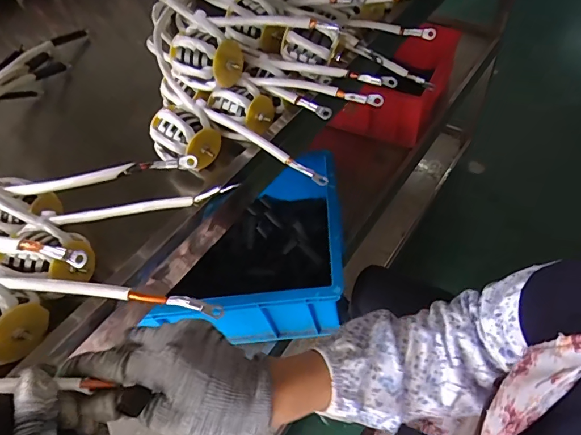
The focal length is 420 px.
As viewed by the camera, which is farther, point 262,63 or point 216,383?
point 262,63

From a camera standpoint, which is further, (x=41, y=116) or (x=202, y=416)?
(x=41, y=116)

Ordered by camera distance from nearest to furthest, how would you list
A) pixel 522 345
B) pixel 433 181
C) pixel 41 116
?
pixel 522 345
pixel 41 116
pixel 433 181

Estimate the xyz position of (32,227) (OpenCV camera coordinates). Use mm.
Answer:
(-210, 9, 355)

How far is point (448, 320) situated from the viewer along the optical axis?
1.136 ft

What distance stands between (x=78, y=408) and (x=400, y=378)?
0.23 m

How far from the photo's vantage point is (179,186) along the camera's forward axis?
466 mm

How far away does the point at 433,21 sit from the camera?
1210 mm

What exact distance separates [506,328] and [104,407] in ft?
0.97

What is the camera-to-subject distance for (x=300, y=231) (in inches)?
30.97

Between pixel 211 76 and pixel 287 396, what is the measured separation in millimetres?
291

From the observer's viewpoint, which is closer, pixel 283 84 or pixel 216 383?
pixel 216 383

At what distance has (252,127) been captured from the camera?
432mm

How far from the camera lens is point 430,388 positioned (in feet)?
1.10

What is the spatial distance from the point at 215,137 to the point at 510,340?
32.5 cm

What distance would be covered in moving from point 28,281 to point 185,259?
1.358ft

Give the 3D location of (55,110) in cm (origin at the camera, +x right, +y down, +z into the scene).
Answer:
(-29.6, -13.6, 55.0)

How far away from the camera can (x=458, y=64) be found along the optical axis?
1.25 m

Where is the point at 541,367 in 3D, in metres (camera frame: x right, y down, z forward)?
(0.162, 0.097, 0.261)

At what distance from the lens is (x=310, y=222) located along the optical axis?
0.80 meters

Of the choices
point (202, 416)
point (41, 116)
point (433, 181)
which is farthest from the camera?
point (433, 181)

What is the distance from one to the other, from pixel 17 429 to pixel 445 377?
0.972 ft

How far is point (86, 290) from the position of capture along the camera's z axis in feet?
1.00
